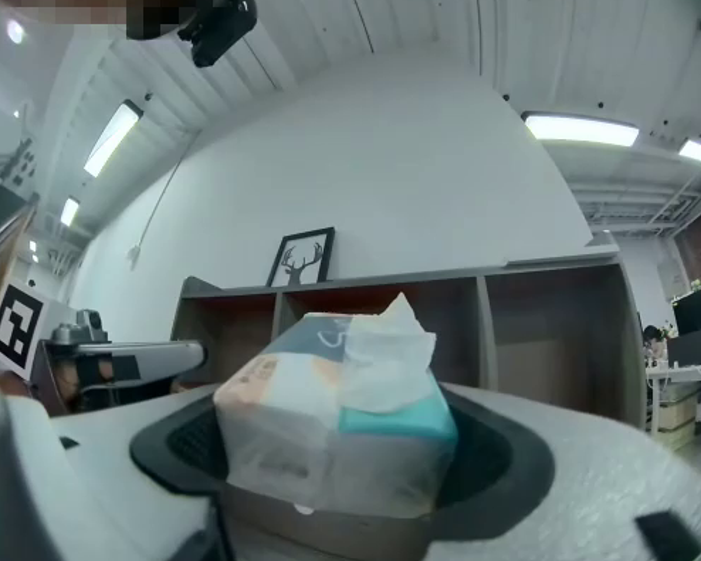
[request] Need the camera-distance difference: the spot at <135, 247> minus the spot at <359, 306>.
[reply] 57.0 cm.
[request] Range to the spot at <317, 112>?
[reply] 81.6 cm.
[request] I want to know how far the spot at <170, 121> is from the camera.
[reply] 126.8 cm.
